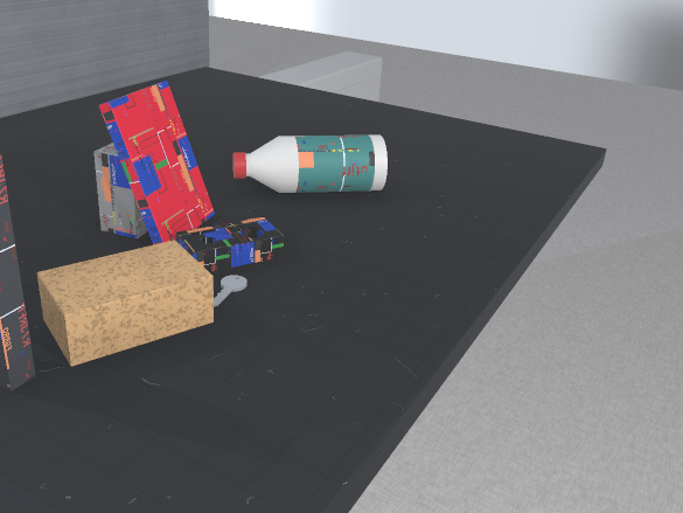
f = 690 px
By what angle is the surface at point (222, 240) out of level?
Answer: Approximately 0 deg.
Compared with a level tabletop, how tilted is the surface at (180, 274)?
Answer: Approximately 0 deg.
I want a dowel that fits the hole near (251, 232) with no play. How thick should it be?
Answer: Approximately 23 millimeters.
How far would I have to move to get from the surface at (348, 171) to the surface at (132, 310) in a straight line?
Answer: Approximately 351 millimeters.
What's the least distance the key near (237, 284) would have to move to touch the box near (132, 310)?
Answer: Approximately 8 millimeters.
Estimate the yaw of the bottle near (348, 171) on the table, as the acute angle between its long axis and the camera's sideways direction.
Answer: Approximately 13 deg.
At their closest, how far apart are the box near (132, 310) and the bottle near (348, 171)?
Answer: Approximately 205 millimeters.
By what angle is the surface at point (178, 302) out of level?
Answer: Approximately 90 deg.
